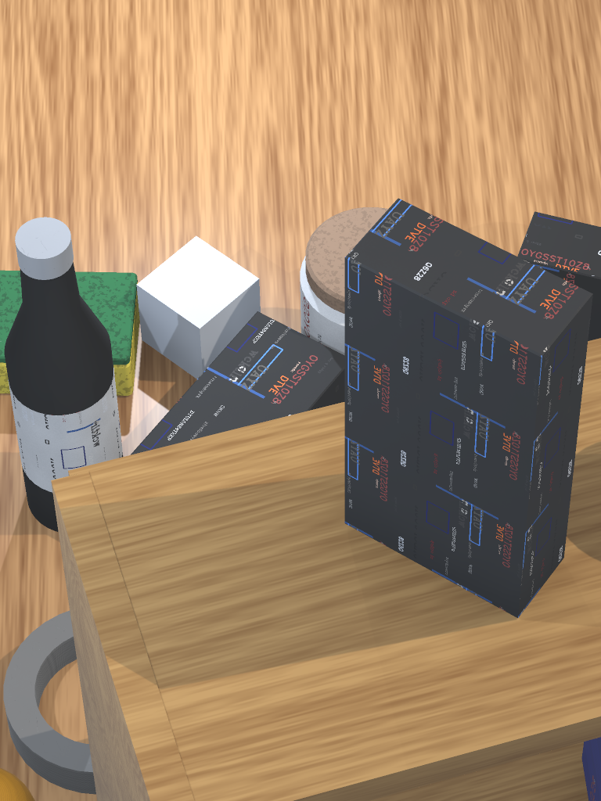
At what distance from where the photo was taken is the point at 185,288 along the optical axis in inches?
65.15

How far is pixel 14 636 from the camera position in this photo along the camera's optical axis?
61.51 inches

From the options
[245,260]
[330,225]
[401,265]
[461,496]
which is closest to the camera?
[401,265]

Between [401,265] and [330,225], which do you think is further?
[330,225]

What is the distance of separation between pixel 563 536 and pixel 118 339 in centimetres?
51.6

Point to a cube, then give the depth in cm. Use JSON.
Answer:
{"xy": [196, 305], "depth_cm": 164.6}

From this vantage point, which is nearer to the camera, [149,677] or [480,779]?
[149,677]

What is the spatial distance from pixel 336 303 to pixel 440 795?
0.299 m

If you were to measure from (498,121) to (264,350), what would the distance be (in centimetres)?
30.7

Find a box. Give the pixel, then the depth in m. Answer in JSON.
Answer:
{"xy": [461, 404], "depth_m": 1.107}

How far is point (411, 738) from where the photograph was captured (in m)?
1.160

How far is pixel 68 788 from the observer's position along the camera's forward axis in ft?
4.912

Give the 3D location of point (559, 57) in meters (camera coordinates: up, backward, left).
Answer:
(0.235, -1.850, -0.178)

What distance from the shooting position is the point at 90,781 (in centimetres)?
148.6

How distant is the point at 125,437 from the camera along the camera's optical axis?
165.1 cm

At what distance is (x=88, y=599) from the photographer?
47.47 inches

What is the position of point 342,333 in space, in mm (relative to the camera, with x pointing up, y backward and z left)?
(40, -1596, -25)

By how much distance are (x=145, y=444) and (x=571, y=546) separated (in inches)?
15.73

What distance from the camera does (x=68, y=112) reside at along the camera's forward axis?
5.984 feet
